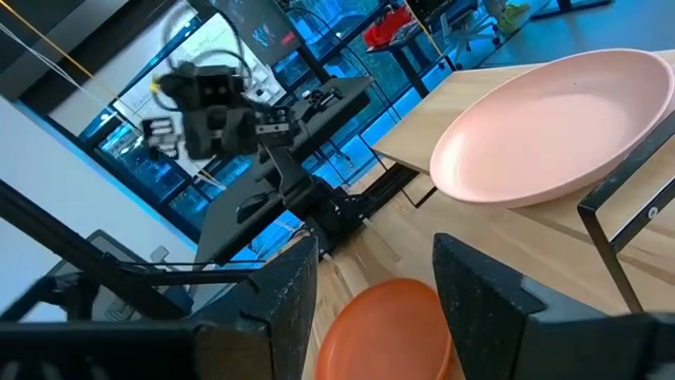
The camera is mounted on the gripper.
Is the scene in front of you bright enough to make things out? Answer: Yes, the scene is well lit, with a strong blue tint in the background.
does the camera sit more than 60 in from the point at <27, 174>
Format: JSON Answer: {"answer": true}
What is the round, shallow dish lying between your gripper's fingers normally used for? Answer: It is normally used for holding or serving food.
Guess how far the point at <78, 160> is from the lens. Answer in inches. Format: JSON Answer: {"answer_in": 115.1}
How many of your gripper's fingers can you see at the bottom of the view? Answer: Two fingers.
Is the point at <49, 215> less than 30 in from the camera? Format: JSON Answer: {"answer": true}
Identify whichever of the pink plate at pixel <548, 138> and the point at <219, 174> lies farther from the camera. Format: JSON Answer: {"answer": "point at <219, 174>"}
